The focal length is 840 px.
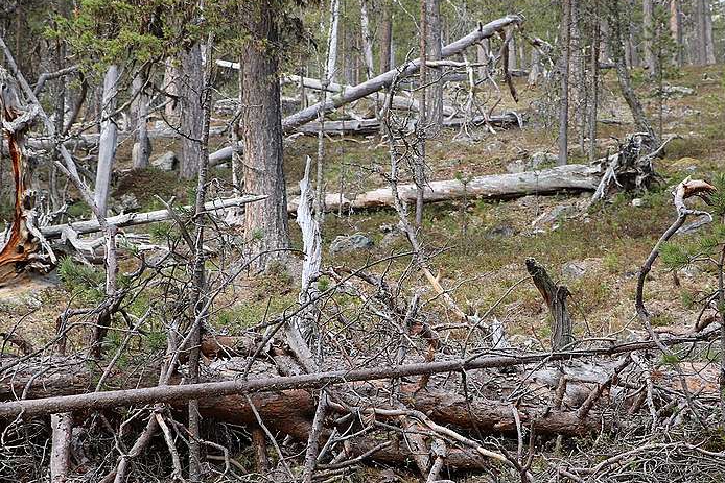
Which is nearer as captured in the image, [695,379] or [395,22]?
[695,379]

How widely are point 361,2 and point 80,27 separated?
1569cm

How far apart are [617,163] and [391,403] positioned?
37.7 ft

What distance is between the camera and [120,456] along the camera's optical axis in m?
4.81

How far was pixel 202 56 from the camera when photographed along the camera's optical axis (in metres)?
21.1

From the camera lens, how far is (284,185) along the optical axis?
44.8ft

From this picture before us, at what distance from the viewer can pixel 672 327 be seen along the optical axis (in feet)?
29.8

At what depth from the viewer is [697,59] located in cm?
4877

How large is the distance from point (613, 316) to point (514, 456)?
230 inches

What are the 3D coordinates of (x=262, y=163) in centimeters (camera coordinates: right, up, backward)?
(-158, 125, -1341)

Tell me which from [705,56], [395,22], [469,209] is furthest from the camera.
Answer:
[705,56]

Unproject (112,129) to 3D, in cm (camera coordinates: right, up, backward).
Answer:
(-362, 162, -1239)

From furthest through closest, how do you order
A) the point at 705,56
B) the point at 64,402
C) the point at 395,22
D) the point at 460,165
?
the point at 705,56
the point at 395,22
the point at 460,165
the point at 64,402

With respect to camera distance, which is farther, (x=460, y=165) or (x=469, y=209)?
(x=460, y=165)

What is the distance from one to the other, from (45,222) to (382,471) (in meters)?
10.8

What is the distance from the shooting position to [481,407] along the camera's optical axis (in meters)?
5.36

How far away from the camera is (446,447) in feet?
16.6

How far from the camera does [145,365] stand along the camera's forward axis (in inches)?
206

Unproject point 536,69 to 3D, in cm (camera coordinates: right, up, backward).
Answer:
(622, 616, -2954)

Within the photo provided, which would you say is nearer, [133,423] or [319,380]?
[319,380]

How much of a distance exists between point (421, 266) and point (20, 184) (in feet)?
19.0

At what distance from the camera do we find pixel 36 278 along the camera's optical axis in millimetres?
12571

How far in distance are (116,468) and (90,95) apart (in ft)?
74.6
